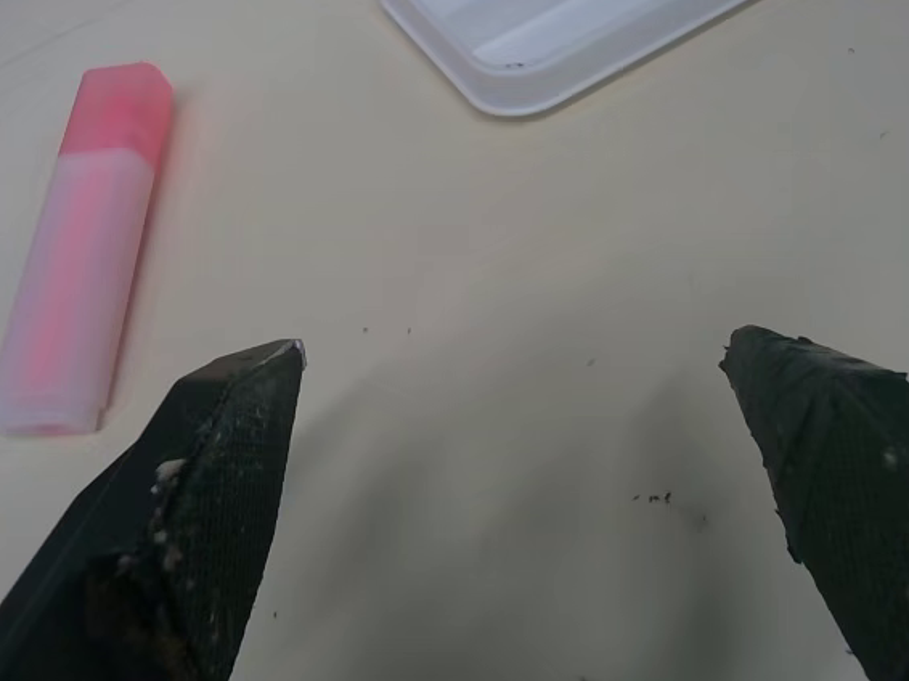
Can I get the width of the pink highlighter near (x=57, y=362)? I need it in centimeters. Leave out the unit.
2.8
